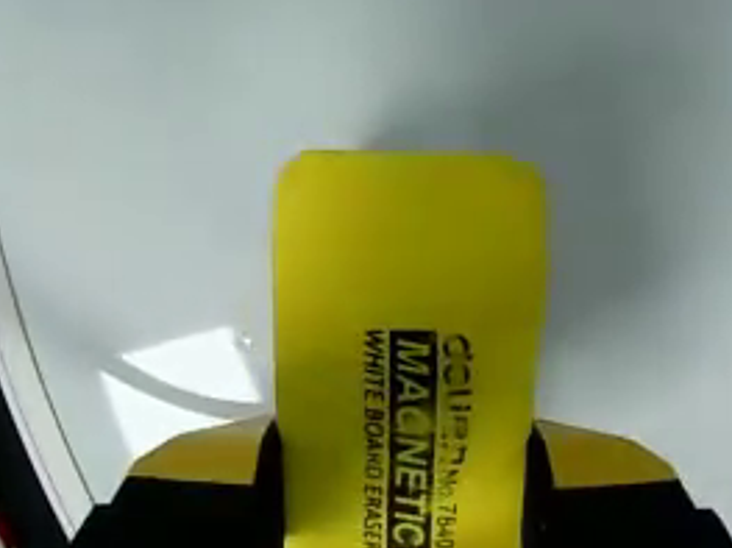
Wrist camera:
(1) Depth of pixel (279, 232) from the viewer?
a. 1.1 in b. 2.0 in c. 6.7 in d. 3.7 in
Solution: d
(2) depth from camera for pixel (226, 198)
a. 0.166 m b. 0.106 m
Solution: a
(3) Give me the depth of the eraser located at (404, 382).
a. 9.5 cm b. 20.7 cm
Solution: a
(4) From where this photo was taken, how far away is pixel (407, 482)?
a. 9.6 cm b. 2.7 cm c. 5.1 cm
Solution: a
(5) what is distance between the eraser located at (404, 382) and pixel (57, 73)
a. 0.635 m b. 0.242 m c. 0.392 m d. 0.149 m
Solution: d
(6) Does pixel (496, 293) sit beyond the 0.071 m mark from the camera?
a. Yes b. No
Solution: a
